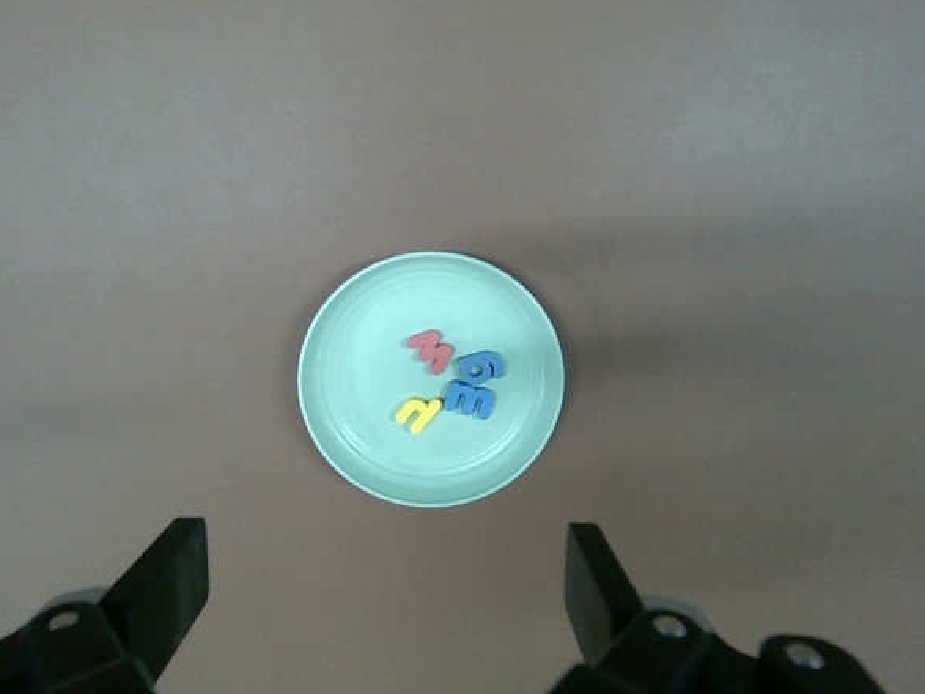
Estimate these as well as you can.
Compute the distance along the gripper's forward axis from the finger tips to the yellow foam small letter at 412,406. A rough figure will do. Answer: About 12 in.
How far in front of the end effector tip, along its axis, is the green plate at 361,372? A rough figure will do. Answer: About 12 in.
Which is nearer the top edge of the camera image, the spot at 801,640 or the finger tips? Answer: The finger tips.
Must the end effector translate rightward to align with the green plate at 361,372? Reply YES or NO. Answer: NO.
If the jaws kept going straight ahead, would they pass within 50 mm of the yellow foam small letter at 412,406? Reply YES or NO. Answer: YES.
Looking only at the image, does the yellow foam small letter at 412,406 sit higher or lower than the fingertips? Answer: Higher.
